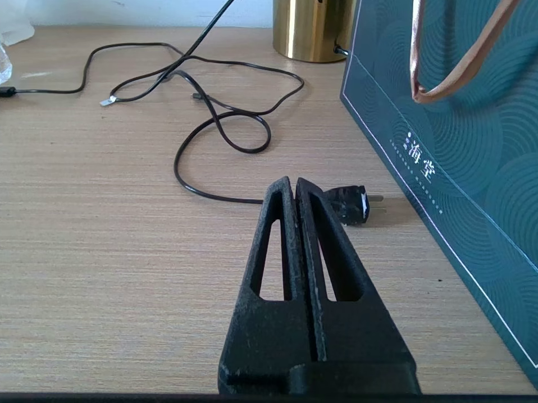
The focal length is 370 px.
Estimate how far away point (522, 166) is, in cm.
18.9
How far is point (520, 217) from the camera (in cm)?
19.6
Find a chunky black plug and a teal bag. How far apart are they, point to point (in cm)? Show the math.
Chunky black plug: at (348, 204), depth ≈ 28.5 cm
Teal bag: at (492, 167), depth ≈ 21.0 cm
Gap in the image plane ≈ 7.0 cm
Depth gap = 28.5 - 21.0 = 7.5 cm
Straight-line distance = √(gap in the image plane² + depth gap²) = √(7.0² + 7.5²) = 10.3 cm
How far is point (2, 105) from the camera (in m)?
0.409
